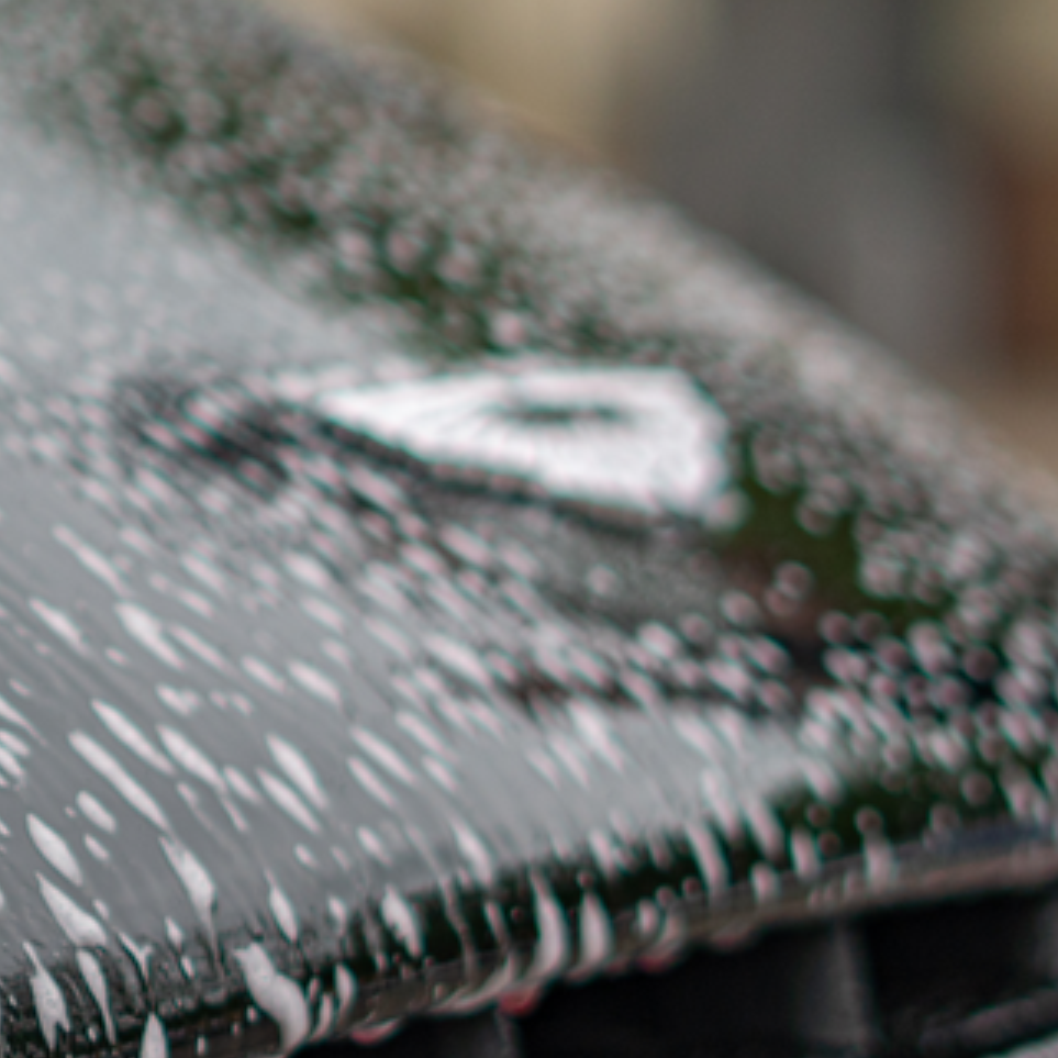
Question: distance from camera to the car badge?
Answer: ~64.3 cm

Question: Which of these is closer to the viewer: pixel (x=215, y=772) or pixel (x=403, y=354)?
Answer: pixel (x=215, y=772)

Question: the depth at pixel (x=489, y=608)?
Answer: ~58.6 cm

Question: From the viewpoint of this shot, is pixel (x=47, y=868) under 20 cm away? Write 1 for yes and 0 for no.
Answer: 0

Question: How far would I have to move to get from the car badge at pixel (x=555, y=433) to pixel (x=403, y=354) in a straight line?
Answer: ~3.3 cm

